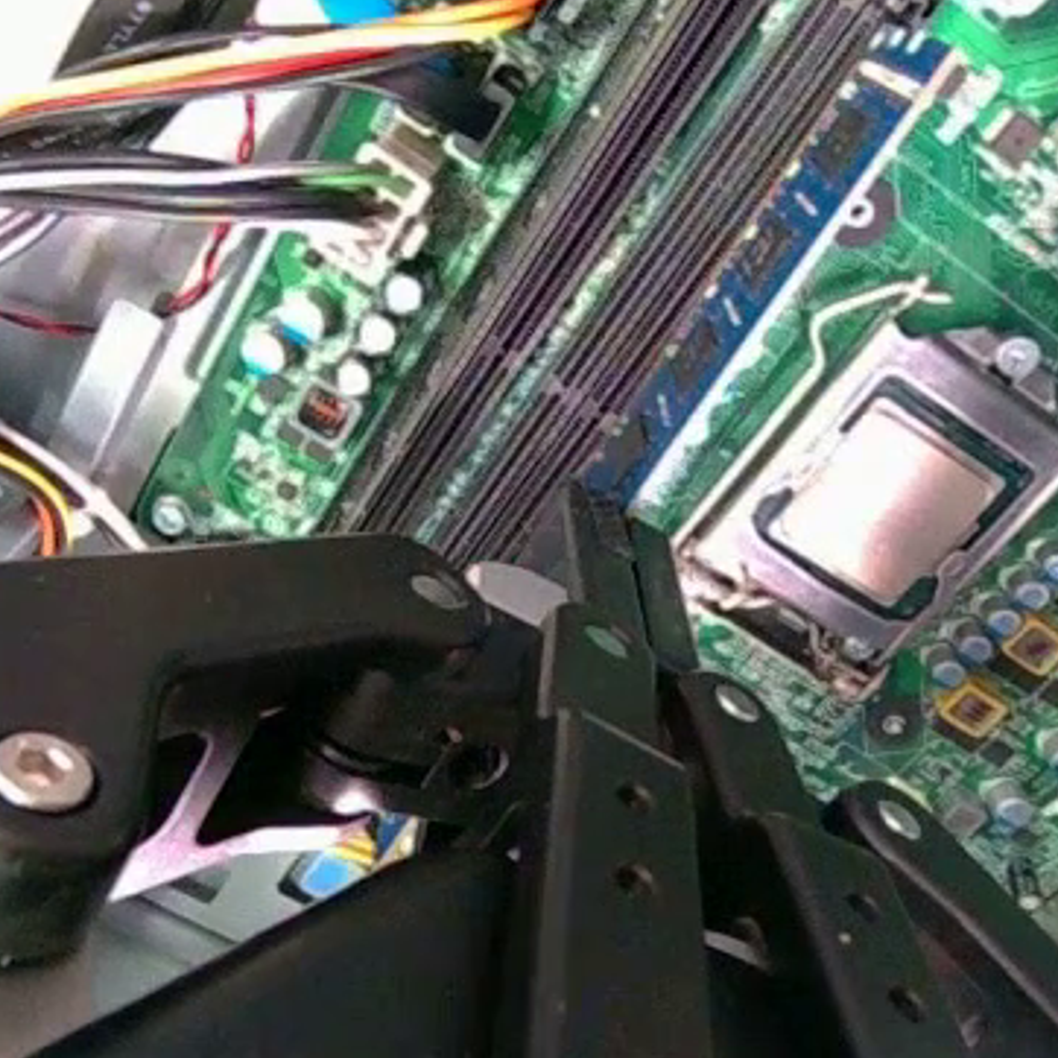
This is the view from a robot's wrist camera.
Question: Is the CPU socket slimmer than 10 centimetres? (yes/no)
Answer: yes

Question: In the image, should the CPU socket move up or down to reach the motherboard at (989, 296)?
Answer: up

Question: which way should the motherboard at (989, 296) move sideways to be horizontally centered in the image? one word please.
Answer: left

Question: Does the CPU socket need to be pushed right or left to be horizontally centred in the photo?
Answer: left

